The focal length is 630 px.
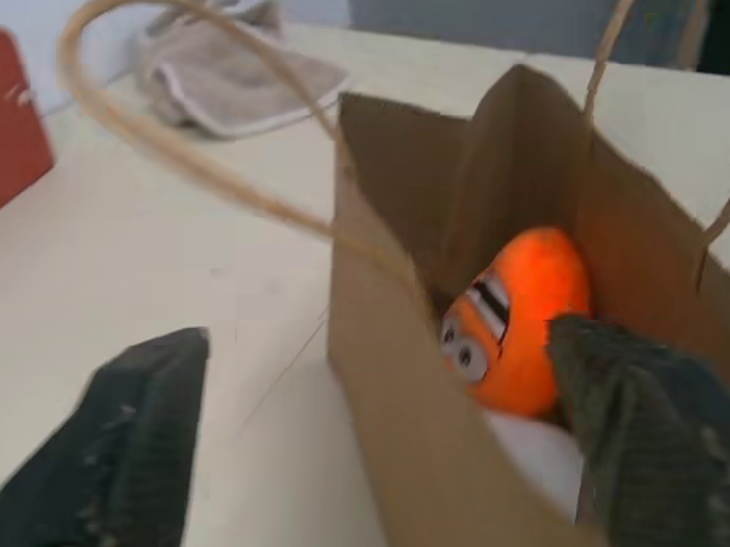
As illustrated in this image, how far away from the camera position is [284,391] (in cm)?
32.9

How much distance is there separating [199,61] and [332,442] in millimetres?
432

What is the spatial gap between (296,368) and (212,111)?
1.015 feet

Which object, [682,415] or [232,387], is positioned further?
[232,387]

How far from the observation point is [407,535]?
0.764ft

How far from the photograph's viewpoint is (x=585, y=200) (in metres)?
0.247

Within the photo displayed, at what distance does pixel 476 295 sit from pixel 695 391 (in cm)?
19.0

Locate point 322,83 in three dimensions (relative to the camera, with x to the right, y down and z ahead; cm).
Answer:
(-4.2, -18.3, 61.9)

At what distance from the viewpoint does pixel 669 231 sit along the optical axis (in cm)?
20.3

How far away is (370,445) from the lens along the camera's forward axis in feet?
0.909

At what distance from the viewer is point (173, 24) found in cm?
67.6

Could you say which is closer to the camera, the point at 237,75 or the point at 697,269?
the point at 697,269

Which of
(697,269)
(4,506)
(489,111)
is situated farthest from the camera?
(489,111)

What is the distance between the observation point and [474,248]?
11.76 inches

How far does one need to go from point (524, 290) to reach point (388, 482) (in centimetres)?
9.3

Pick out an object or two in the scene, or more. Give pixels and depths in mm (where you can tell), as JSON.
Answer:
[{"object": "white egg plush", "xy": [541, 451]}, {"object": "orange carrot plush", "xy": [516, 301], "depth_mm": 249}]

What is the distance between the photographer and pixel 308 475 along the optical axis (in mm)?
289

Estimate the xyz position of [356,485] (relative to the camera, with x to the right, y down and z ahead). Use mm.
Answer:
(-4, 97, 284)
